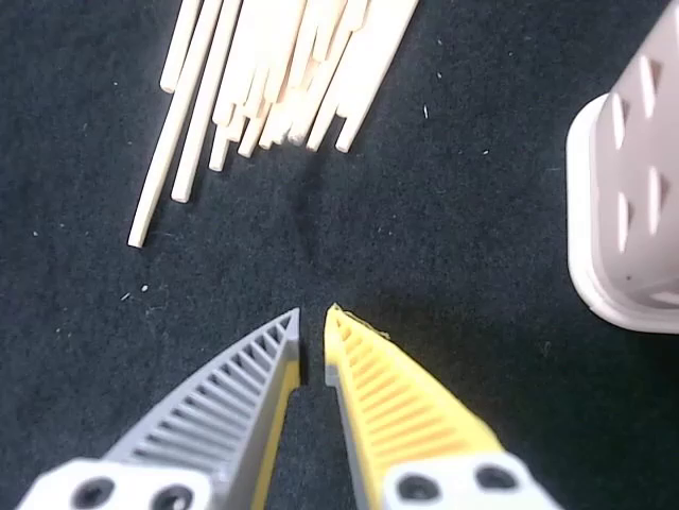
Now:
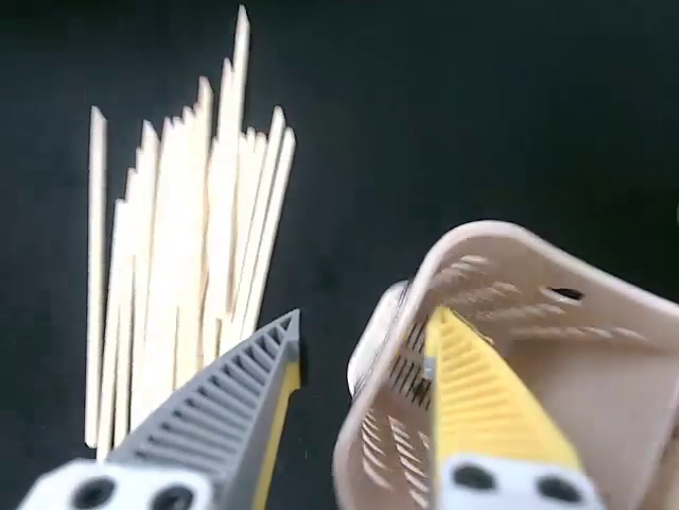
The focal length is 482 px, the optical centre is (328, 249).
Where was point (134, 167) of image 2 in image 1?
out of view
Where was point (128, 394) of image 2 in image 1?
[236, 23]
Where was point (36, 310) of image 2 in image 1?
out of view
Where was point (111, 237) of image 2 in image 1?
out of view
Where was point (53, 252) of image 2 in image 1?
out of view
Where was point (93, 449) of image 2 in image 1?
[171, 97]
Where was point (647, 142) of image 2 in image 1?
out of view
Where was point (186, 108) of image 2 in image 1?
out of view
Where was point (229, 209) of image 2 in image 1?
out of view
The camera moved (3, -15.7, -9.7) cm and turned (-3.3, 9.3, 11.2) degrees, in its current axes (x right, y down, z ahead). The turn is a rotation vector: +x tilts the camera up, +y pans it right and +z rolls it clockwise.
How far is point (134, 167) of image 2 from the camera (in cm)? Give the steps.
Match in image 1: out of view, so can't triangulate
Depth by eye ≈ 28.5 cm
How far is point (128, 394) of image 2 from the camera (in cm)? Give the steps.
Match in image 1: (236, 23)
Lens distortion: small
With the camera's turn undone = (236, 23) rotated by (3.3, -9.3, -11.2) degrees = (98, 7)
Parallax in y = 7 - 394 = -387 px
Pixels from centre = 7 - 249 = -242 px
Depth = (focal length × move down - pixels from centre × move ahead) / parallax = (482 × (-15.7) - (-242) × (-9.7)) / (-387) = (-7567.4 - 2347.4) / (-387) = -9914.8 / (-387) = 25.6 cm
